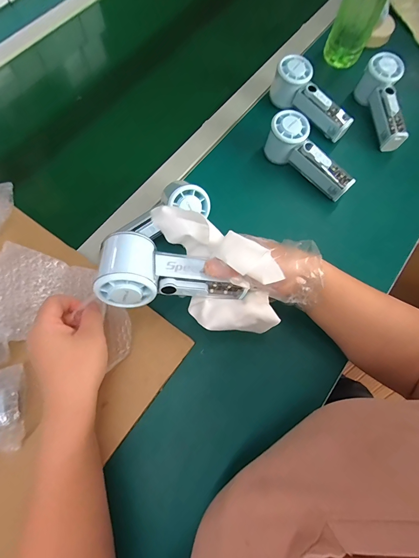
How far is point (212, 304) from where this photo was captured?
0.313 metres

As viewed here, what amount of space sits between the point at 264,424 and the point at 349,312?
18.2cm

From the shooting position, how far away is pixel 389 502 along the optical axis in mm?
188

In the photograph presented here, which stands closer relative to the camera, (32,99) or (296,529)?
(296,529)

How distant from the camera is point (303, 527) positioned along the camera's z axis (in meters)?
0.203

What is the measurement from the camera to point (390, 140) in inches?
18.51

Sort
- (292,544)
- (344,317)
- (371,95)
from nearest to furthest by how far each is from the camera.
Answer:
1. (292,544)
2. (344,317)
3. (371,95)

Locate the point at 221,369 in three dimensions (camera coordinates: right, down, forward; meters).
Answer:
(0.016, 0.123, 0.400)

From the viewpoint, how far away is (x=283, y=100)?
19.73 inches

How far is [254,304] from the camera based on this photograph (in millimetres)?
317

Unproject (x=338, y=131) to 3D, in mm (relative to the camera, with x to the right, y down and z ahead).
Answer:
(206, -236, 469)

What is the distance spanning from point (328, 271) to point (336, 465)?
18.3 centimetres

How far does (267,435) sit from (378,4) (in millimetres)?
676

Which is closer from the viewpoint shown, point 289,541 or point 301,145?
point 289,541

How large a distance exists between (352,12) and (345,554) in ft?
2.281

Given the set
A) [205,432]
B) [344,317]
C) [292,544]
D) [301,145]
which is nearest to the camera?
[292,544]

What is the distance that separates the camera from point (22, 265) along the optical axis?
38.3 cm

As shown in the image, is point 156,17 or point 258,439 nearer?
point 258,439

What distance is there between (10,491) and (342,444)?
0.352 m

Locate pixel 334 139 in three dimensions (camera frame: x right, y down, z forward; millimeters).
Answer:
(205, -229, 482)

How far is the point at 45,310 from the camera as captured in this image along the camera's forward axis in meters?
0.302

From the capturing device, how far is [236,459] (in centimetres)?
36.5

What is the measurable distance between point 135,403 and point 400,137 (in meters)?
0.545
